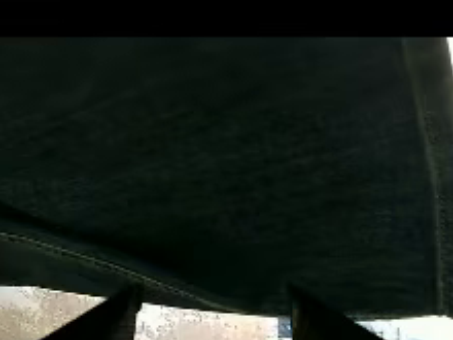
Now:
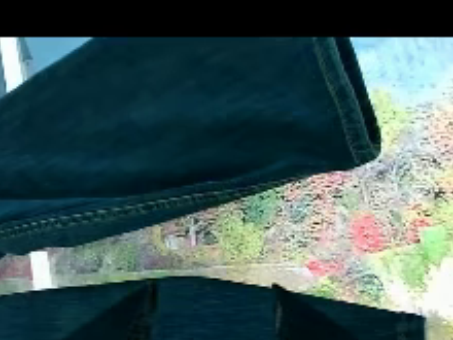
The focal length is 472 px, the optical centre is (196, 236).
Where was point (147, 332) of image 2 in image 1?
on the gripper
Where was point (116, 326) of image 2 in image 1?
on the gripper
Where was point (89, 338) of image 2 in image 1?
on the gripper
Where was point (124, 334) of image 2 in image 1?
on the gripper
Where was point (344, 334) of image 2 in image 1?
on the gripper
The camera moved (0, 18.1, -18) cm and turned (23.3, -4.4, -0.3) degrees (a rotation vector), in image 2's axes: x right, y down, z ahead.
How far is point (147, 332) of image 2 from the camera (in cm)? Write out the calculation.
In image 1: it moves with the camera, so can't triangulate
Estimated depth ≈ 15.1 cm
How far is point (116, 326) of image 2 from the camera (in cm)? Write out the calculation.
In image 1: it moves with the camera, so can't triangulate
Estimated depth ≈ 12.9 cm
